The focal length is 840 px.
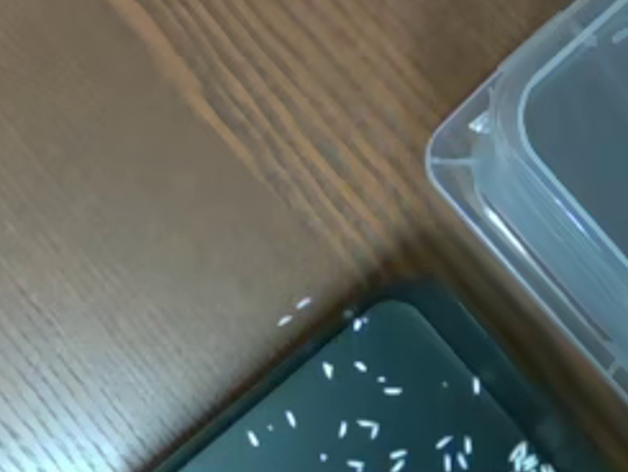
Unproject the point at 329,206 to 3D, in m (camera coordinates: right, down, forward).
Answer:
(0.006, -0.013, 0.348)

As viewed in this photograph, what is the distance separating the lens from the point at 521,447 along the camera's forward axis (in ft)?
1.118

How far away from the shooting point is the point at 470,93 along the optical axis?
352 millimetres

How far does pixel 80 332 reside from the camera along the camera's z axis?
1.121ft

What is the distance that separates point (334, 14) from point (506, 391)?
17.1 centimetres

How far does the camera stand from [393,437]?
33.9cm

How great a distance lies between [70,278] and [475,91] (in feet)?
0.613

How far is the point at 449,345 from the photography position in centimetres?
34.3

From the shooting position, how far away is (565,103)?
0.353 m

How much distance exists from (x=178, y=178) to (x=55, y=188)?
0.052m

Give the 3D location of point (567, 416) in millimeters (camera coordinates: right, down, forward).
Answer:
(101, 72, 344)

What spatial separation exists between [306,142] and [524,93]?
0.094m

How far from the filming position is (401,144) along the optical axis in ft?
1.148

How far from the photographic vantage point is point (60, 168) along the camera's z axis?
1.132 feet

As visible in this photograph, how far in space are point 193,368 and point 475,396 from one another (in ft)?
0.375

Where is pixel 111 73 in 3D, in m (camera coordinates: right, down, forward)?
(-0.087, -0.069, 0.348)

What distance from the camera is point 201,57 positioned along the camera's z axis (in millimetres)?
349

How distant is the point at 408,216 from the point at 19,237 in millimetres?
163
